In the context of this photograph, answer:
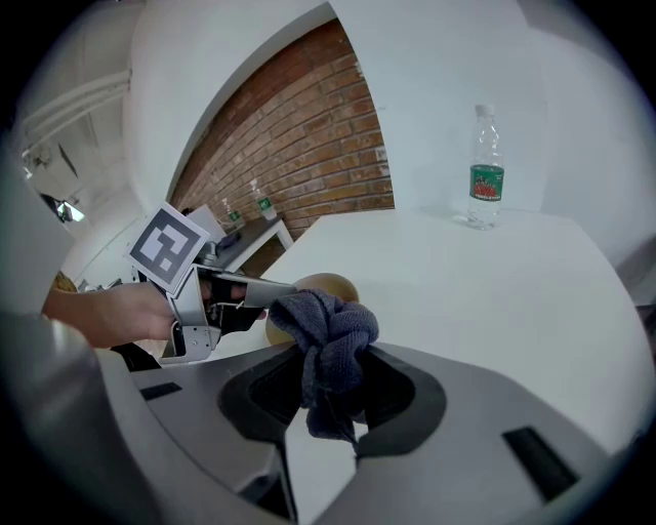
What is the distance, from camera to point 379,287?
0.224 metres

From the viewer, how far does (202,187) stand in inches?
39.73

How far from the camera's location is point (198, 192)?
3.555 feet

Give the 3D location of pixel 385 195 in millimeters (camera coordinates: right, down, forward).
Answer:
(215, -263, 556)

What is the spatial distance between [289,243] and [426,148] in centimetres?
81.8

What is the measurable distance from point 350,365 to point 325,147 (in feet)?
2.223

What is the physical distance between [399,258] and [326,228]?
0.250 meters

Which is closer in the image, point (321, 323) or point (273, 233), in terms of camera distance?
point (321, 323)

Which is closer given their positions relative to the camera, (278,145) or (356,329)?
(356,329)

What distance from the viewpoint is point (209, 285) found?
5.14 inches

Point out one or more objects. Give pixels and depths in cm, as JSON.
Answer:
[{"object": "cloth", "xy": [329, 329], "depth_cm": 9.5}, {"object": "bowl", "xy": [331, 285], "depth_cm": 18.9}]

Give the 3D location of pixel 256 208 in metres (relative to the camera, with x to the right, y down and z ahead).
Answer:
(-0.473, -0.350, 0.914)

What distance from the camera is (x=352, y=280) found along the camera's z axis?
0.255m

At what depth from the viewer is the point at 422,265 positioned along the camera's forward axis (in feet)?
0.740

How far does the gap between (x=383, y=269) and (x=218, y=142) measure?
1126mm

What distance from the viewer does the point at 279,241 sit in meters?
1.028

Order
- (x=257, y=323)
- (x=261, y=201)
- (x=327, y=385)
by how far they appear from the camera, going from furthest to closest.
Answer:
(x=261, y=201) > (x=257, y=323) > (x=327, y=385)

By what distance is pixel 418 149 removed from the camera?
10.92 inches
